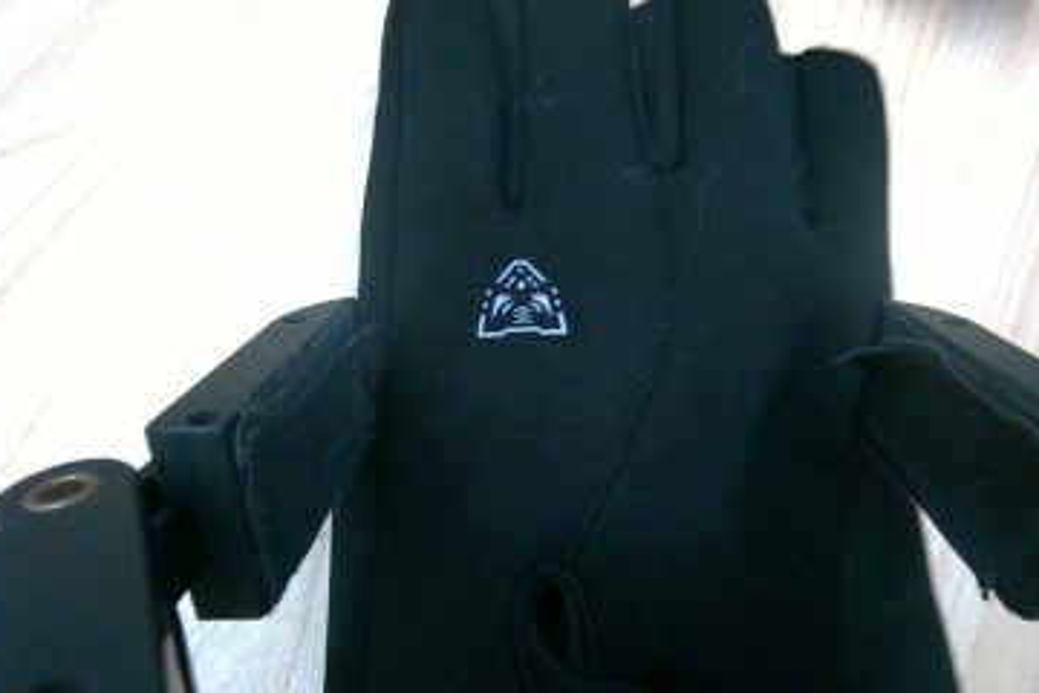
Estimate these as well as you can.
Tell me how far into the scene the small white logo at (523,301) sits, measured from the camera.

116 mm.

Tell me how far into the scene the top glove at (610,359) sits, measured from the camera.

114 mm.

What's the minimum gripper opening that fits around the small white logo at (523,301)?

13 mm.

